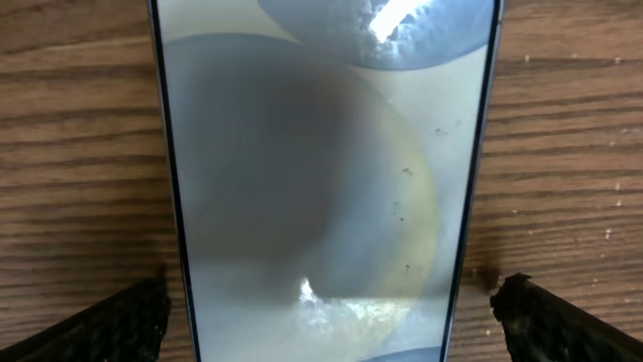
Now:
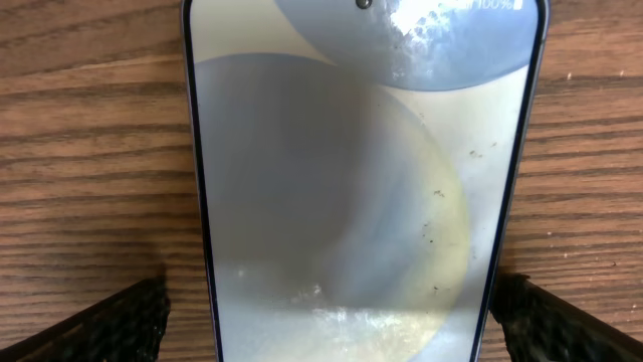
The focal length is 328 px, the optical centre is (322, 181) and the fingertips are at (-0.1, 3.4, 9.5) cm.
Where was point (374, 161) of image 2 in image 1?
[346, 141]
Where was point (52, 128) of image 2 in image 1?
[17, 112]
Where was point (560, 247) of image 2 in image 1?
[525, 225]
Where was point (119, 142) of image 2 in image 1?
[87, 126]
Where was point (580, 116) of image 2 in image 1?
[539, 97]
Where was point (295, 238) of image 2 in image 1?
[274, 228]
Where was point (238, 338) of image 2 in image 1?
[216, 339]
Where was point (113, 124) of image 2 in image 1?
[80, 108]
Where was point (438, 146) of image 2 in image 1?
[405, 125]
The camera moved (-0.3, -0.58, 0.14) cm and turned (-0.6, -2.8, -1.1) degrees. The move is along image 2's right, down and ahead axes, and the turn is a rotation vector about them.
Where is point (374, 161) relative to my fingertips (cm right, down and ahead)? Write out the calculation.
In image 1: (346, 141)
Lens distortion: small
With the camera's turn undone = (346, 141) rotated by (0.6, 2.8, 1.1) degrees = (363, 138)
Disparity in y = 138 - 161 = -23 px
Pixels from centre = 138 - 181 = -43 px
Depth = (focal length · move down - pixels from centre · move ahead) / disparity = (328 · (-0.58) - (-43) · 0.14) / (-23) = (-190.24 - (-6.02)) / (-23) = -184.22 / (-23) = 8.0 cm
Right of the camera = (x - centre x) · depth / focal length = (374 - 322) · 8.0 / 328 = 1.3 cm
Down from the camera = (y - centre y) · depth / focal length = (161 - 181) · 8.0 / 328 = -0.5 cm
From the fingertips = (right, down, depth) - fingertips = (1.3, -0.5, 8.0) - (-0.1, 3.4, 9.5) = (1.4, -3.9, -1.5) cm
Between the fingers? no
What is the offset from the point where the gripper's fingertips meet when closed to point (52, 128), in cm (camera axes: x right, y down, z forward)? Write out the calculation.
In image 1: (17, 112)
Lens distortion: small
With the camera's turn undone = (17, 112) rotated by (0.6, 2.8, 1.1) degrees = (46, 106)
Disparity in y = 106 - 128 = -22 px
Pixels from centre = 106 - 181 = -75 px
Depth = (focal length · move down - pixels from centre · move ahead) / disparity = (328 · (-0.58) - (-75) · 0.14) / (-22) = (-190.24 - (-10.5)) / (-22) = -179.74 / (-22) = 8.2 cm
Right of the camera = (x - centre x) · depth / focal length = (52 - 322) · 8.2 / 328 = -6.8 cm
Down from the camera = (y - centre y) · depth / focal length = (128 - 181) · 8.2 / 328 = -1.3 cm
From the fingertips = (right, down, depth) - fingertips = (-6.8, -1.3, 8.2) - (-0.1, 3.4, 9.5) = (-6.7, -4.7, -1.3) cm
Between the fingers? no
